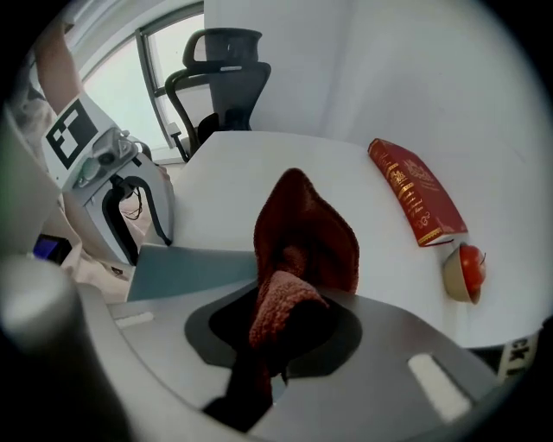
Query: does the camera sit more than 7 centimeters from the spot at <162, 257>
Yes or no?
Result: yes
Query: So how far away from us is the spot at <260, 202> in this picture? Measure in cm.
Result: about 18.7 centimeters
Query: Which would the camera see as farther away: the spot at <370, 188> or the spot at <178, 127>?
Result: the spot at <178, 127>
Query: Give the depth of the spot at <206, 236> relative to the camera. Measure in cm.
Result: about 15.3 centimeters
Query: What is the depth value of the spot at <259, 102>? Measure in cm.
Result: about 94.2 centimeters
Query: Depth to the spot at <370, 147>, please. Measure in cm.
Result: about 28.0 centimeters
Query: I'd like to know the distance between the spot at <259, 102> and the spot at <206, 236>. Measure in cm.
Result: about 131.8 centimeters
